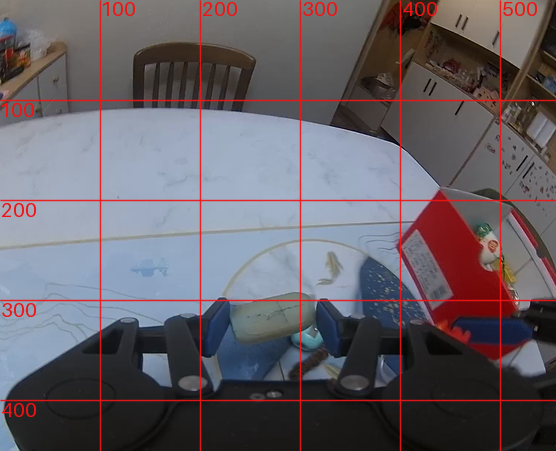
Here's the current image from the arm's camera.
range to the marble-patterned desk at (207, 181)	34.0 centimeters
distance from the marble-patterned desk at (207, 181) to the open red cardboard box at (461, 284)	32.9 centimeters
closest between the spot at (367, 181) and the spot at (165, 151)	The spot at (165, 151)
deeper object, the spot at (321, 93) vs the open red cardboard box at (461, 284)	The spot at (321, 93)
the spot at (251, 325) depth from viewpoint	14.6 centimeters
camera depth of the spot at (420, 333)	8.1 centimeters
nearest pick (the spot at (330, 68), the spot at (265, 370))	The spot at (265, 370)
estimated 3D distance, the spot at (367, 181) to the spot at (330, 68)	96.0 centimeters
